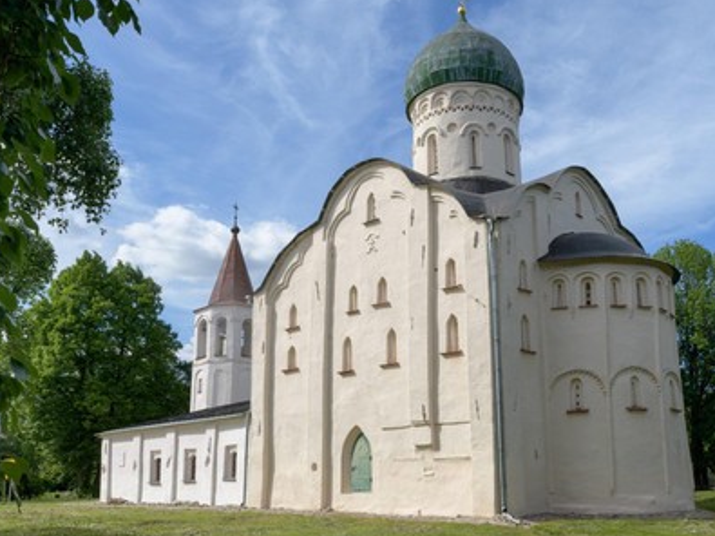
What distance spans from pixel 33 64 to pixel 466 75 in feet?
88.0

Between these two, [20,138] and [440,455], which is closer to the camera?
[20,138]

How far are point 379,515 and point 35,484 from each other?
107 feet

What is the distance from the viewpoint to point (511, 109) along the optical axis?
29953 millimetres

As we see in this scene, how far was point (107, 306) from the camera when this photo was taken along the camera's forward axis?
42.5 m

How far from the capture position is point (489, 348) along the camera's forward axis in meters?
22.3

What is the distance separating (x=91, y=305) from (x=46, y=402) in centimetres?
511

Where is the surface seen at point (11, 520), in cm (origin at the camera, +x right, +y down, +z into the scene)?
(-990, 725, 2494)

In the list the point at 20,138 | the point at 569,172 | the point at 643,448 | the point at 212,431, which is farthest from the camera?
the point at 212,431

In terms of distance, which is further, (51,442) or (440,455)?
(51,442)

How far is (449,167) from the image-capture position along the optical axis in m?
29.1

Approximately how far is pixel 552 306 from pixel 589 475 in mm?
4766

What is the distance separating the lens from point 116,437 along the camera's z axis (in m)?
37.5

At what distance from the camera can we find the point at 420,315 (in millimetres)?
24191

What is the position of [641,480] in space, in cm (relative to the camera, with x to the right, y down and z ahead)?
(763, 571, 2233)

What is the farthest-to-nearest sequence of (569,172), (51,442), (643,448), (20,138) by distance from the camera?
1. (51,442)
2. (569,172)
3. (643,448)
4. (20,138)

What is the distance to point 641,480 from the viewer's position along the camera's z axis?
879 inches

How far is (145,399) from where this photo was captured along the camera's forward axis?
43.3 m

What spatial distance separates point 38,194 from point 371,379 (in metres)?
22.2

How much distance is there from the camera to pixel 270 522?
71.5 ft

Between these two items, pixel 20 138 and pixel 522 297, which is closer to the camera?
pixel 20 138

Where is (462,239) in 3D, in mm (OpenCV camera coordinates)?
(2990, -798, 23909)

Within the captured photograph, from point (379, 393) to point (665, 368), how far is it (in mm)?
8272
